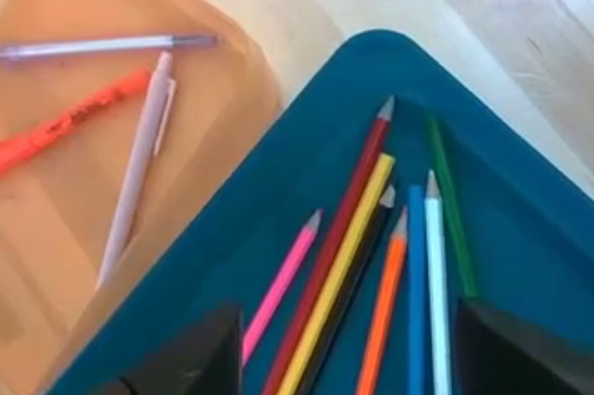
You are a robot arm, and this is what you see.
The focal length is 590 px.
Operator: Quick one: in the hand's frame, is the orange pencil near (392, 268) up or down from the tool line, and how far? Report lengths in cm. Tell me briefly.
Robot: The gripper should go 5.8 cm down.
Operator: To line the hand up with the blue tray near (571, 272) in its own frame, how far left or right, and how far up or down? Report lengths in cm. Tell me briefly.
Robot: You'd move 11.0 cm right and 5.5 cm down.
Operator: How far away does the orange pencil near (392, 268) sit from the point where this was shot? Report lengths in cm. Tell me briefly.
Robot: 26.5 cm or so.
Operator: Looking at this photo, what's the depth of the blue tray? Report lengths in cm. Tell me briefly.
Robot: It's roughly 25.2 cm from the lens.
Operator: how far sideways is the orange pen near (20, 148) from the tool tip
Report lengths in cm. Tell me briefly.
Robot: My estimate is 15.7 cm left.
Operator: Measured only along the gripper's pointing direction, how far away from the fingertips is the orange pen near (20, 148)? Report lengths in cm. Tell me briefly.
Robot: Around 21.8 cm to go.
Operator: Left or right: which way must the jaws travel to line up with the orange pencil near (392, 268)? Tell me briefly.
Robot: Looks like right.
